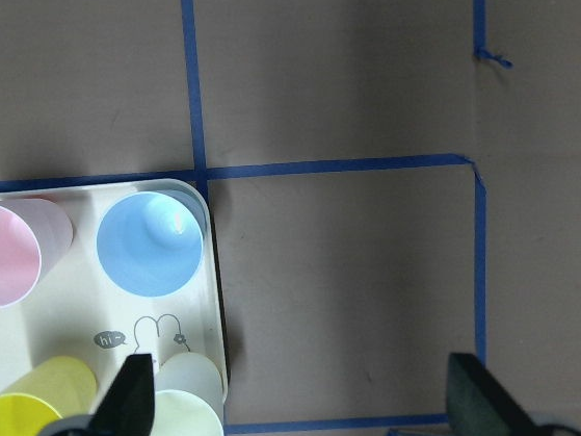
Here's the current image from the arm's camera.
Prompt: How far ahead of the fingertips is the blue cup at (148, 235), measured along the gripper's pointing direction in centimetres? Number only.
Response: 25.6

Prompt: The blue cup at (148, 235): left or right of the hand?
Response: left

